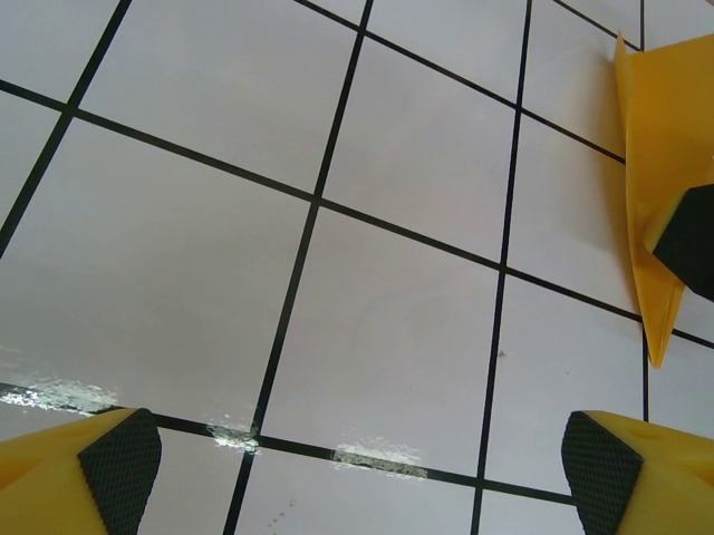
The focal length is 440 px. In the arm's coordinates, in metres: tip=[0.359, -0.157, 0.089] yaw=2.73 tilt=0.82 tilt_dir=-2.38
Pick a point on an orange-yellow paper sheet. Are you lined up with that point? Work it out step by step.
Orange-yellow paper sheet: pixel (665, 84)
Going straight down, the gripper lands at: (276, 416)
Error right in the image: about 0.244 m
Error up in the image: about 0.207 m
Image right, in the arm's axes = (cos(yaw), sin(yaw)) = (cos(2.73), sin(2.73)) = (-0.916, 0.400)
Image up, in the arm's axes = (-sin(yaw), cos(yaw)) = (-0.400, -0.916)
Move = error right * image right + error up * image up = 0.244 * (-0.916, 0.400) + 0.207 * (-0.400, -0.916) = (-0.306, -0.092) m
Target = tip + move = (0.359, -0.157) + (-0.306, -0.092) = (0.053, -0.249) m
Length of the move = sqrt((-0.306)^2 + (-0.092)^2) = 0.320 m
Lined up (within 0.02 m)? 0.320 >= 0.02, so no
